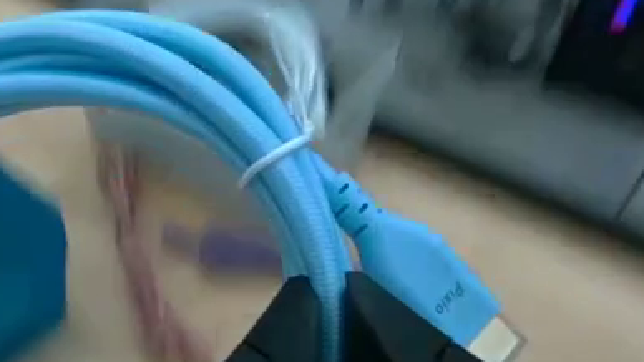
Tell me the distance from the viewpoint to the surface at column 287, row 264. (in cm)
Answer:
10.3
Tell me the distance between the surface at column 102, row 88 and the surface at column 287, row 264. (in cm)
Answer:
4.9
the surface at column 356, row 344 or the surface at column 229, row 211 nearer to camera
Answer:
surface at column 356, row 344
